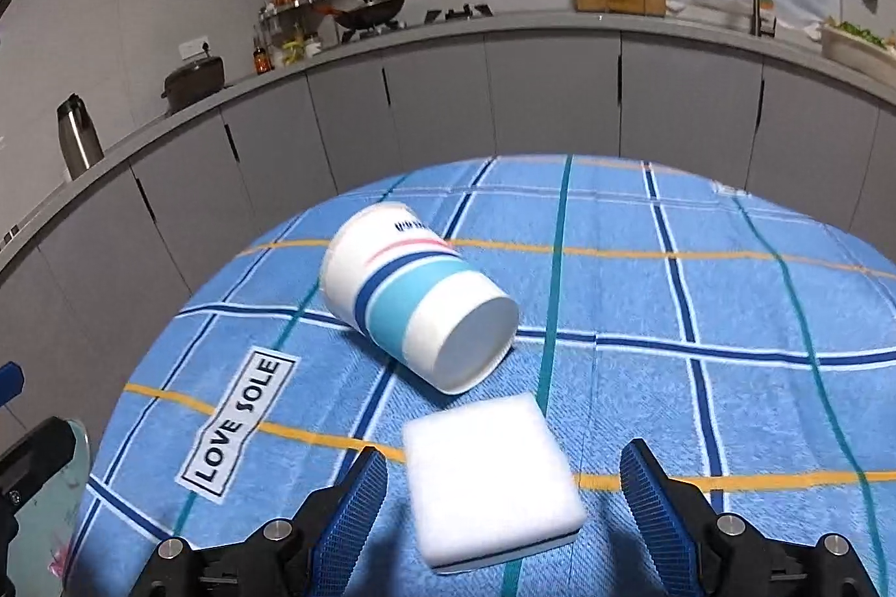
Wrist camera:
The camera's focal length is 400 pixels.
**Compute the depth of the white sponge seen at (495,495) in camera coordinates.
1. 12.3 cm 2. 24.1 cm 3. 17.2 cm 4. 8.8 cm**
1

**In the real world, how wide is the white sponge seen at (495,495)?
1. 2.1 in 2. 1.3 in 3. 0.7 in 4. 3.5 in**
1

